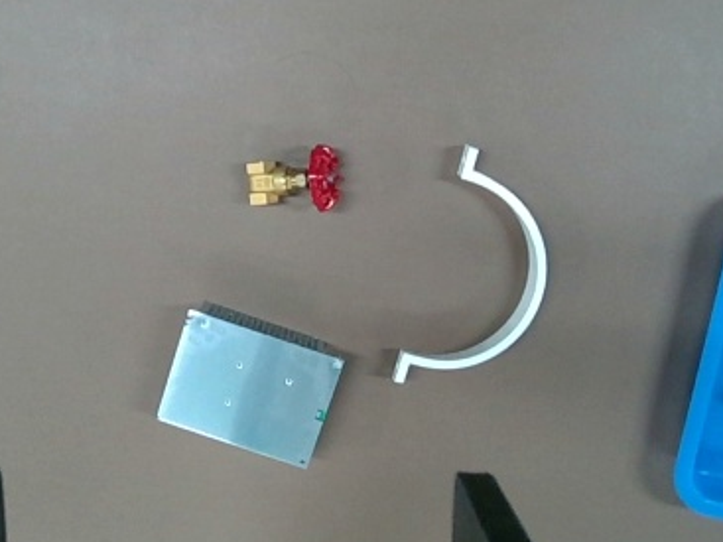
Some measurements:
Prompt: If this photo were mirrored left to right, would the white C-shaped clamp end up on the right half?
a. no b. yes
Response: a. no

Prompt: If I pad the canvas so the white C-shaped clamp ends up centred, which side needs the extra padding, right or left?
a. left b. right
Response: b. right

